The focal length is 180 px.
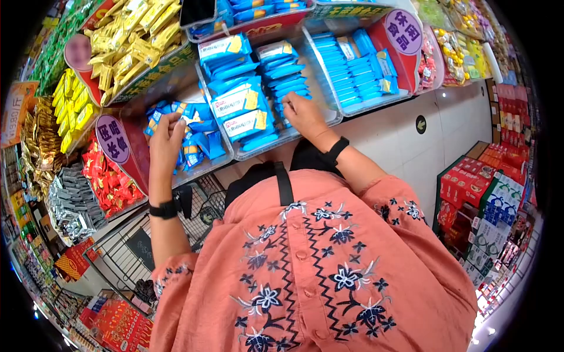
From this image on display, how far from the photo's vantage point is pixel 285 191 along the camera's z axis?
0.343m

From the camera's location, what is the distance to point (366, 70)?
0.472 meters

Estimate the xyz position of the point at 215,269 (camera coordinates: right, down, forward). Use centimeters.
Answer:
(-7.1, 11.9, 19.7)

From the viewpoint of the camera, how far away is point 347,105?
500 millimetres

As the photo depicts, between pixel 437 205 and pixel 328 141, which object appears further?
pixel 437 205

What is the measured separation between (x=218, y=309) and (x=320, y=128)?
0.377 meters

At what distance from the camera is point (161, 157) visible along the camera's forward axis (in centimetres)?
29.0

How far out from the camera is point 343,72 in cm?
46.6

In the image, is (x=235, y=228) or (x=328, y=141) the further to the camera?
(x=328, y=141)

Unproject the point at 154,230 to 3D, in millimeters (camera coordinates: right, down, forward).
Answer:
(-234, 112, 295)

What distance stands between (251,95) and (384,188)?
1.078ft

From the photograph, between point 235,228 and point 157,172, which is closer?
point 235,228

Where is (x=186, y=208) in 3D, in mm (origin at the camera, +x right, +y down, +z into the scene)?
(-184, 73, 354)

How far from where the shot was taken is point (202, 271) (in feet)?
0.629

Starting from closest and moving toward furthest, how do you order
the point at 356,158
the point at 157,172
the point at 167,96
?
the point at 157,172
the point at 356,158
the point at 167,96

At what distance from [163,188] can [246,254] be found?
0.205 m

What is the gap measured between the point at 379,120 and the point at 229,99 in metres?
1.358

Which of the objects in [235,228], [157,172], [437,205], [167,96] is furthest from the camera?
[437,205]

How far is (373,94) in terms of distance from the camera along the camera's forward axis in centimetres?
49.7

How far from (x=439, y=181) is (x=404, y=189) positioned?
2171mm

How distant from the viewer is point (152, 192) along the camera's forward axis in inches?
11.46

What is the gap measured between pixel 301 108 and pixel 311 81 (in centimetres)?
23.0

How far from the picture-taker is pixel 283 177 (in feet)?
1.243
